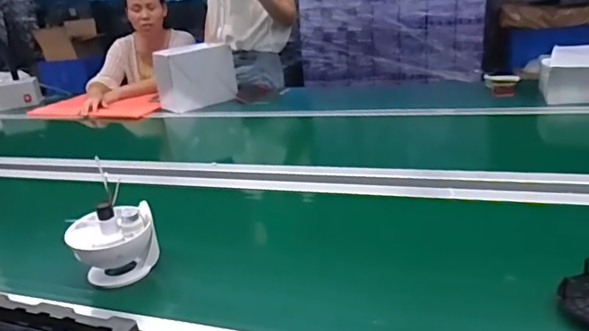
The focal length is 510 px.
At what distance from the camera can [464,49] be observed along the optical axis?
2.772 m

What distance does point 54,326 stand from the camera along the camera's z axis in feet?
2.056

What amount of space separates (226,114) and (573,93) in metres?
1.037

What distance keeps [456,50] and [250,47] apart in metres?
1.336

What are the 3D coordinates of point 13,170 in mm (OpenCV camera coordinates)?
(-813, 14, 1469)

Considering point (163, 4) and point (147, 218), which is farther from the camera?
point (163, 4)

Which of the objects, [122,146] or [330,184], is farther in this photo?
[122,146]

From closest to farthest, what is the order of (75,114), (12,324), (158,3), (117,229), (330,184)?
(12,324) → (117,229) → (330,184) → (75,114) → (158,3)

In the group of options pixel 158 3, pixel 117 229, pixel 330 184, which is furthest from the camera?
pixel 158 3

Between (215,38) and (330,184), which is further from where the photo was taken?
(215,38)

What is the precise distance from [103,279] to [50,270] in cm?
85.6

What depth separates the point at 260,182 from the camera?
105.9 cm

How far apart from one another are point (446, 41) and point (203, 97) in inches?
64.20

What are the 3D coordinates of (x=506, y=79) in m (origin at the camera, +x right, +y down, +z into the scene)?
(0.638, -0.260, 1.530)

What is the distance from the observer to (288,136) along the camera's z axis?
2.008 m

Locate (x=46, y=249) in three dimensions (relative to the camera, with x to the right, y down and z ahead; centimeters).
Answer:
(-72.2, 24.4, 147.9)

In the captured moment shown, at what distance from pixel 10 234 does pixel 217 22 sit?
1.019 metres

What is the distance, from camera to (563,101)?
133.2 centimetres

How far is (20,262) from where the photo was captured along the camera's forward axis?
4.796ft

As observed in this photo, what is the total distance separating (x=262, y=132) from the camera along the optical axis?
197.6cm

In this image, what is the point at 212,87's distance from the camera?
1745 millimetres

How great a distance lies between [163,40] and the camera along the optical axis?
2.138 meters

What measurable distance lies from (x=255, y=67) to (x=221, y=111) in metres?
0.288
